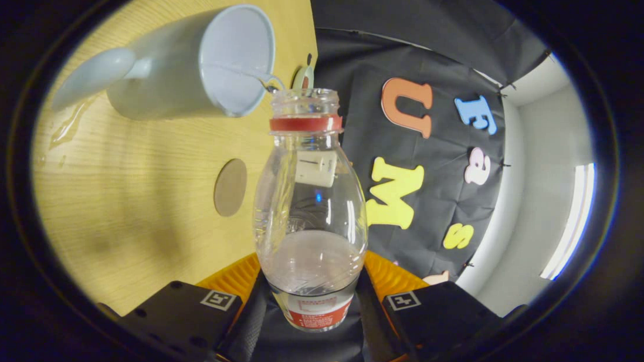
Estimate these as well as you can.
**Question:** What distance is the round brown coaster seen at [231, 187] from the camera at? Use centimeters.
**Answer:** Roughly 29.0 centimeters.

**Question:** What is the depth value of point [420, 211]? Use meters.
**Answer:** Roughly 0.910 meters.

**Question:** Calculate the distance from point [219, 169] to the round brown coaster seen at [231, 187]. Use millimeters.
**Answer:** Roughly 53 millimeters.

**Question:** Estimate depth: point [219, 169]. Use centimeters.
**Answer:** Roughly 24.8 centimeters.

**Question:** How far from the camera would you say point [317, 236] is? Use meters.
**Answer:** Roughly 0.084 meters.

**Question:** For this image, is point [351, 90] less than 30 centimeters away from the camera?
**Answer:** No.

